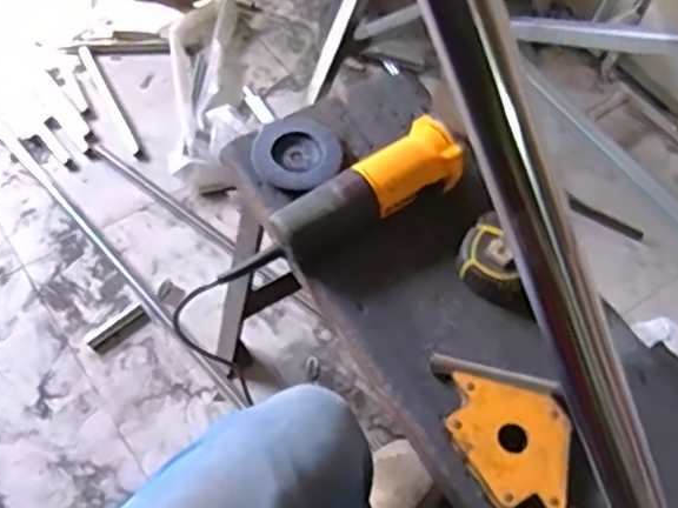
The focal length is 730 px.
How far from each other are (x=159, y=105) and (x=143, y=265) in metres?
0.317

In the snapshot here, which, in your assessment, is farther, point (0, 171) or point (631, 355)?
point (0, 171)

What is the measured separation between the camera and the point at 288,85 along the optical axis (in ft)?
4.499

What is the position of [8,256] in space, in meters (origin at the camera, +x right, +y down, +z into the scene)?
(-0.516, 0.005, 1.129)

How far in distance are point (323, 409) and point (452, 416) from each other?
157 millimetres

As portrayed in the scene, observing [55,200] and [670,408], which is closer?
[670,408]

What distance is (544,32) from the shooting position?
1.055m

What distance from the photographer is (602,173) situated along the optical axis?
127.3 centimetres

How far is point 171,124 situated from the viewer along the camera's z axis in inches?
50.37

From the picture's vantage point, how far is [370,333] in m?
0.698

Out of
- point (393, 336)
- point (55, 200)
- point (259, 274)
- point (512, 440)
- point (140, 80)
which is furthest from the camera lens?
point (140, 80)

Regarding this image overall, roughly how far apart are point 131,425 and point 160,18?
866mm

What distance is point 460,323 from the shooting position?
708mm

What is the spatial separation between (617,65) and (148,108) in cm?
84.9

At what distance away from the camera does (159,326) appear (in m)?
1.101

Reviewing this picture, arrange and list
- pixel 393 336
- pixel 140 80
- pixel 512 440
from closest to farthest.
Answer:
pixel 512 440 → pixel 393 336 → pixel 140 80

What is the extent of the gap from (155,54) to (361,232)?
797 millimetres

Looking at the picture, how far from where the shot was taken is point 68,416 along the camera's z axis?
1.015 metres

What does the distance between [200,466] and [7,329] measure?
0.697 m

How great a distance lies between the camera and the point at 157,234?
3.894 feet

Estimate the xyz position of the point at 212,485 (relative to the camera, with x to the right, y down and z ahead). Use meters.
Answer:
(-0.085, 0.155, 0.482)

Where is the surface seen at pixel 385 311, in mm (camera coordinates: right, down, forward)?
(45, 56, 709)

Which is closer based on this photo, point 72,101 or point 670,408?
point 670,408
